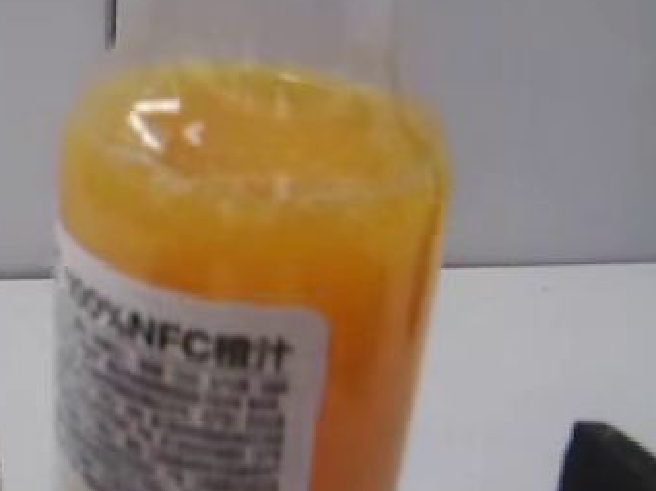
- what depth is pixel (134, 323) at
In inches, please. Leave out the unit.
= 4
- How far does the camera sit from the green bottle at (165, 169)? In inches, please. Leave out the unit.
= Not in view
- Find a bottle. Give the pixel, then the depth in inches.
= (245, 383), 4 inches
